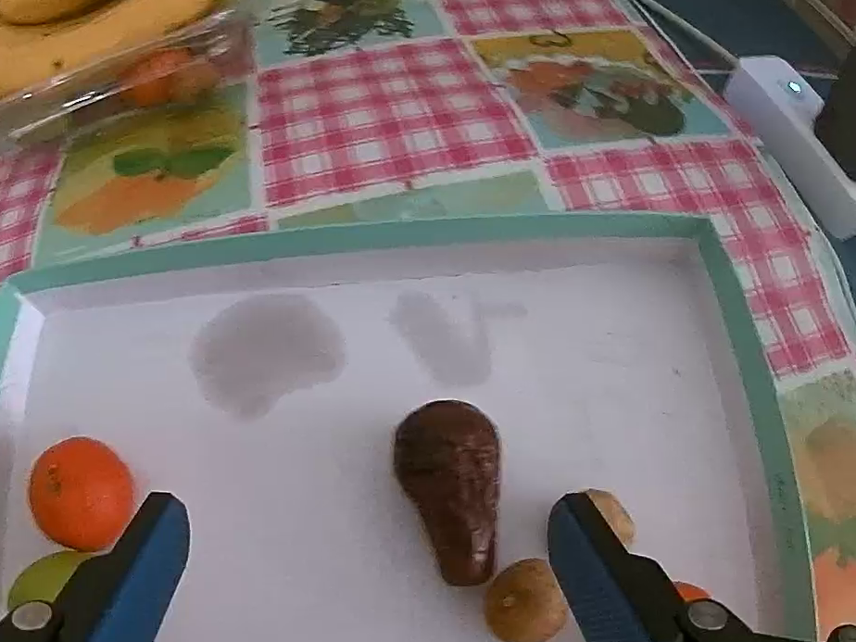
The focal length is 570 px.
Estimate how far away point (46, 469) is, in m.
0.165
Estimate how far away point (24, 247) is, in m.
0.250
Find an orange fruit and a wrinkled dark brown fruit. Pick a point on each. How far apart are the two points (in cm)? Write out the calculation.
Orange fruit: pixel (81, 485), depth: about 16.1 cm
Wrinkled dark brown fruit: pixel (446, 444), depth: about 16.1 cm
Difference in the image plane: about 11.5 cm
Depth difference = 16.1 - 16.1 = 0.0 cm
Straight-line distance = sqrt(difference in the image plane^2 + depth difference^2) = sqrt(11.5^2 + 0.0^2) = 11.5 cm
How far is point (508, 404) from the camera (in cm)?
19.4
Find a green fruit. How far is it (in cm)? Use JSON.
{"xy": [40, 582], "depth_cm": 14.8}
